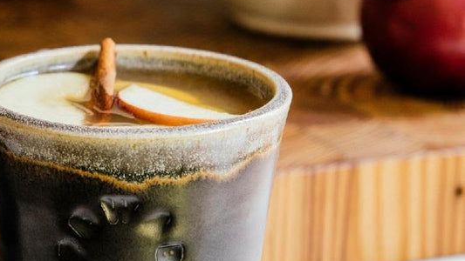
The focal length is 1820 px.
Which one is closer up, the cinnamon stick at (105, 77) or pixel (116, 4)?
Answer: the cinnamon stick at (105, 77)
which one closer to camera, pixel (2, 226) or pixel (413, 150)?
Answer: pixel (2, 226)
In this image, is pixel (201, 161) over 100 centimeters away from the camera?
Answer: no
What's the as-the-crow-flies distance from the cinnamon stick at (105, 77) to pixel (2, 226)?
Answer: approximately 5.7 centimeters
